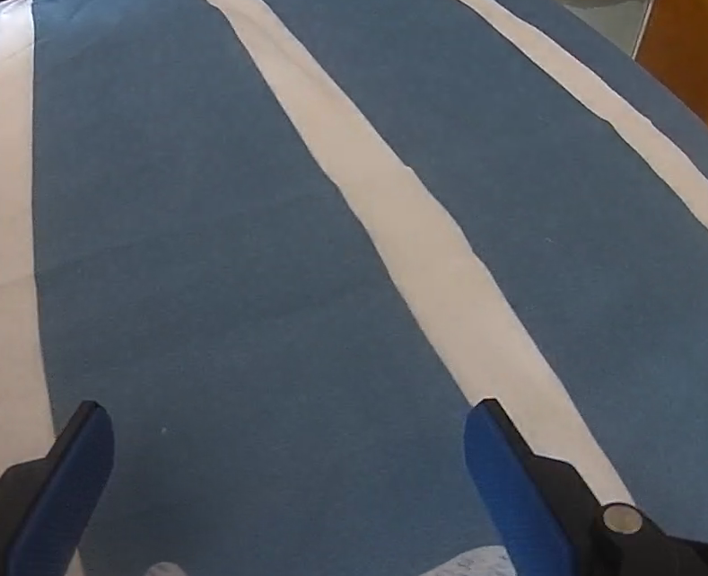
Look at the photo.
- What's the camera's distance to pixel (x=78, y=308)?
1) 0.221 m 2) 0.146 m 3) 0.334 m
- 2)
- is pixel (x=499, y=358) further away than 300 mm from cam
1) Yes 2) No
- 2)
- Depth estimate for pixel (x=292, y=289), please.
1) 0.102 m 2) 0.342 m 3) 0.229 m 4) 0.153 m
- 4)
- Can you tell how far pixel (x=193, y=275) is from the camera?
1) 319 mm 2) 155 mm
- 2)
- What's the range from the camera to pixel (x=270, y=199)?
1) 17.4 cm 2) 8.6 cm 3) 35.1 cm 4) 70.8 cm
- 1)
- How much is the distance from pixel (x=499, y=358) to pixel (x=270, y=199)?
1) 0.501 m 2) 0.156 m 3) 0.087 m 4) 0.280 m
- 3)
